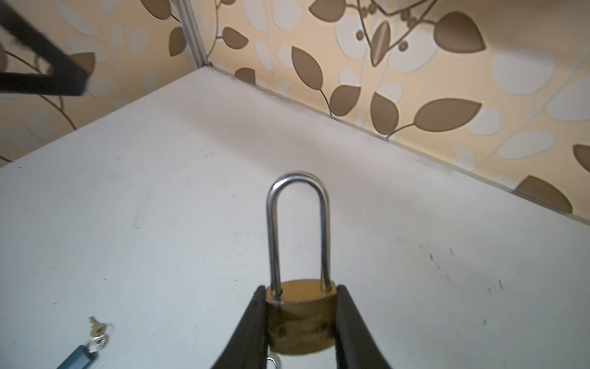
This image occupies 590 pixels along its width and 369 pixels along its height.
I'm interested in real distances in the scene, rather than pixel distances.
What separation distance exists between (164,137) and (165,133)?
14 millimetres

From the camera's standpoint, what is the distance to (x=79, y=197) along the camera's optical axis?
38.1 cm

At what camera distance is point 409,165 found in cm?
45.2

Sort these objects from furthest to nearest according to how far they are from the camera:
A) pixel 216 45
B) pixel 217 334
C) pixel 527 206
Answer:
pixel 216 45 > pixel 527 206 > pixel 217 334

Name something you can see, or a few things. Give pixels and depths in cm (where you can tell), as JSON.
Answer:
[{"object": "brass padlock", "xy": [300, 319], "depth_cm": 7.8}, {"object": "long shackle", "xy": [298, 223]}]

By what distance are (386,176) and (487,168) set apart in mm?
223

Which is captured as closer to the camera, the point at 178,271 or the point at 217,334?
the point at 217,334

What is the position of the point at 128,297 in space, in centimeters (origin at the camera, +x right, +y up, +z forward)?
(-24.2, -15.3, 28.8)

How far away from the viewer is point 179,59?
2.269 feet

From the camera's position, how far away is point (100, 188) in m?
0.39

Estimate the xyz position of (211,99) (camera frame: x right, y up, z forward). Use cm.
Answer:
(-25.7, 21.1, 58.3)

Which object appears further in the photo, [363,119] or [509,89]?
[363,119]

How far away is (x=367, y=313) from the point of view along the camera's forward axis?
0.28 metres

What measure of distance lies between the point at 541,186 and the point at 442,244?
0.862 ft

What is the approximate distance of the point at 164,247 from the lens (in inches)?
13.01

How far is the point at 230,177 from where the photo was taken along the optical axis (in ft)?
1.37

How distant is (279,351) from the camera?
0.256 ft

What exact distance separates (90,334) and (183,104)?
490mm
